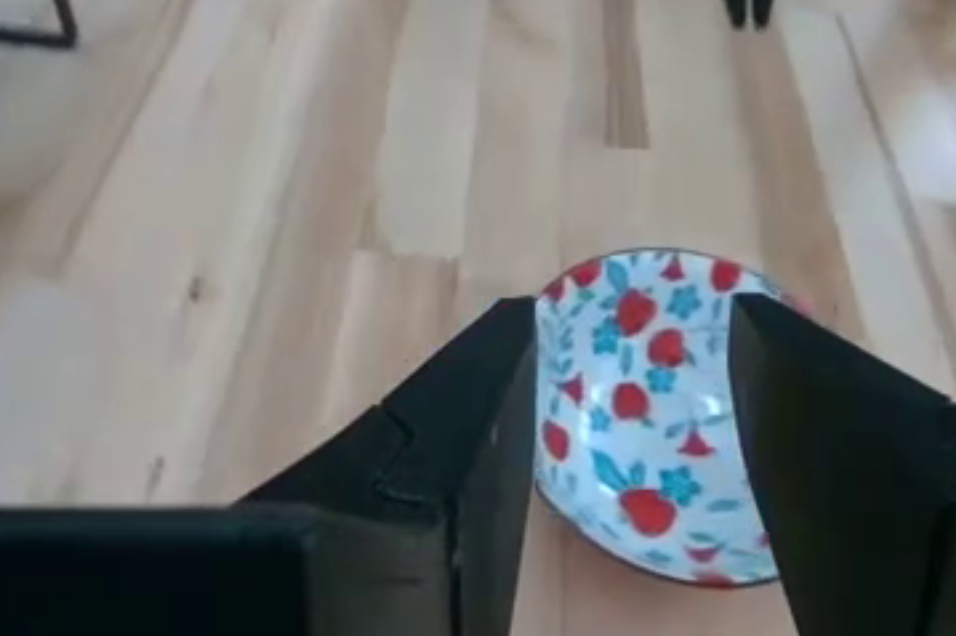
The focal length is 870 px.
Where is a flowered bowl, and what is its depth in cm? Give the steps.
Location: (637, 464)
Opposite edges: (655, 572), (658, 251)
Size in pixels = sqrt((658 - 655)**2 + (572 - 251)**2) = 321 px
Physical size ~ 10.8 cm
Depth = focal length * physical size / size in pixels = 870 * 10.8 / 321 = 29.3 cm
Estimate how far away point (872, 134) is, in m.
0.47
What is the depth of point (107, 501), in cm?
28.0
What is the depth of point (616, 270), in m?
0.31
